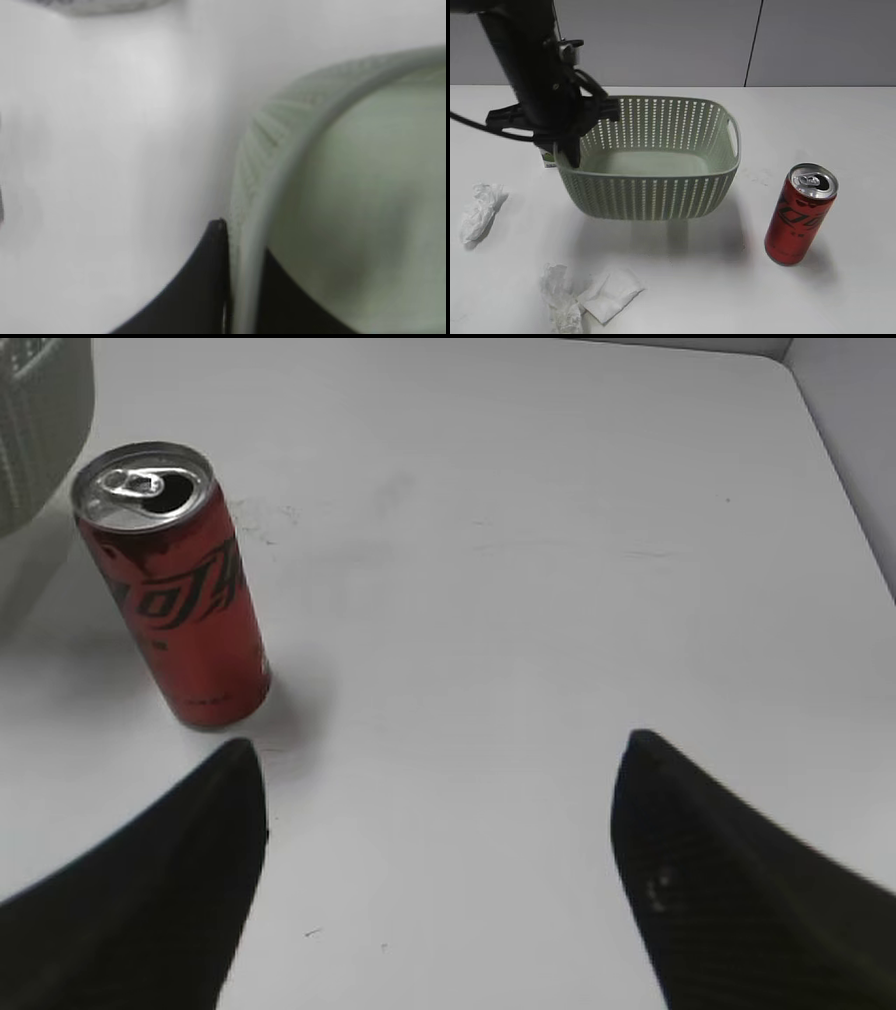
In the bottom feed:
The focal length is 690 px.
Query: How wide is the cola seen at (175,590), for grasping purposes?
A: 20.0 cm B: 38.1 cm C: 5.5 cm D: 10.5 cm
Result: C: 5.5 cm
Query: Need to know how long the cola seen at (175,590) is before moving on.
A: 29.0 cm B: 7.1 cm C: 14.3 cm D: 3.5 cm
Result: C: 14.3 cm
